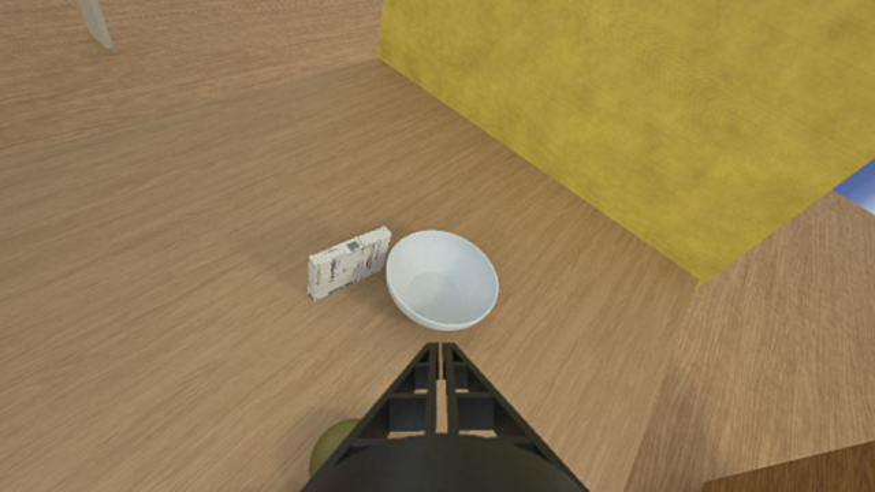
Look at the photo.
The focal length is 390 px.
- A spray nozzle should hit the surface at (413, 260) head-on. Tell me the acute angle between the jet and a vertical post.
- Roughly 40°.
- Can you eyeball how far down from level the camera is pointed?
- Roughly 47°.
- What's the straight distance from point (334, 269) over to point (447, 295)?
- Roughly 0.19 meters.
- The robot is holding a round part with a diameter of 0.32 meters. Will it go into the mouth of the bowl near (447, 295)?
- No.
